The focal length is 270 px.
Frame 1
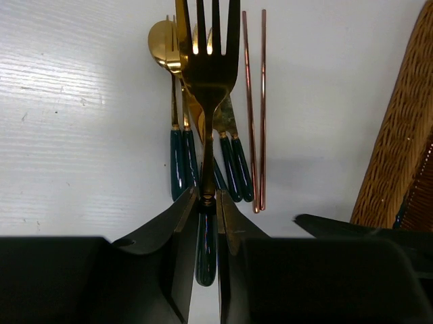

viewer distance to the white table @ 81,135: 0.249m.
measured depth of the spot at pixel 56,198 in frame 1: 0.257m.
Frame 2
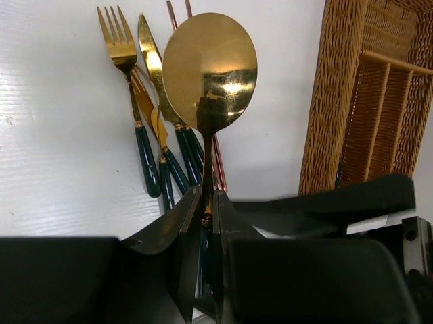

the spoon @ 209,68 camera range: 0.112m.
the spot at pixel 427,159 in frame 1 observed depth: 0.400m.
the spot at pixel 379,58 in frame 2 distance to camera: 0.380m.
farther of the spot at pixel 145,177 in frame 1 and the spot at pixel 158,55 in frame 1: The spot at pixel 145,177 in frame 1.
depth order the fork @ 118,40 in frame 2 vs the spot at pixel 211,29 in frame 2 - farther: The fork @ 118,40 in frame 2.
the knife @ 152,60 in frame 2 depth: 0.261m.
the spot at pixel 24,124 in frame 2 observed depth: 0.219m.
